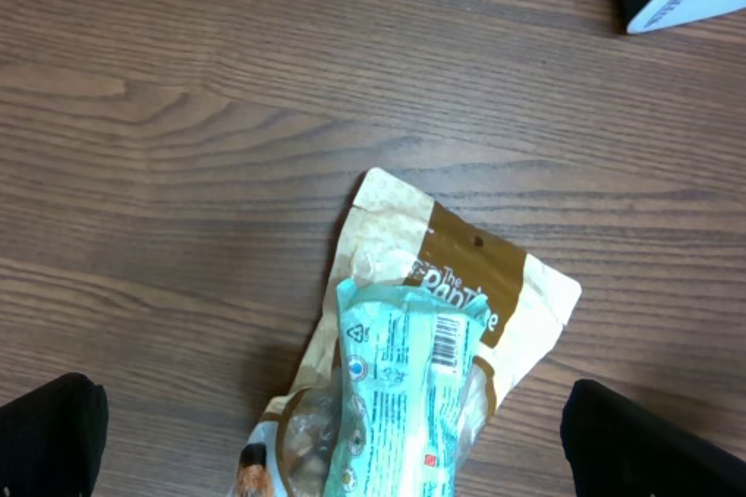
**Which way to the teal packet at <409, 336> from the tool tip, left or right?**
right

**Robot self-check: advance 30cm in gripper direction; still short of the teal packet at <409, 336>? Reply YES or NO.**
NO

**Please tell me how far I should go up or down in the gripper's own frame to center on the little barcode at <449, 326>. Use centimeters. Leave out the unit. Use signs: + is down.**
7.8

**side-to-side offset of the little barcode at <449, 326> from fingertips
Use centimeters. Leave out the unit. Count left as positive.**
-6.3

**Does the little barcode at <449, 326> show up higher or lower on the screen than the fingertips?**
higher

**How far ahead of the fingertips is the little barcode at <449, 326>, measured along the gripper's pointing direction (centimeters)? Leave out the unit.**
12.8

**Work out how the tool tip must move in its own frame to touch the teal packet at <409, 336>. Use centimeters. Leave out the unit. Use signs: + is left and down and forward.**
[-4.3, 8.2, 12.5]

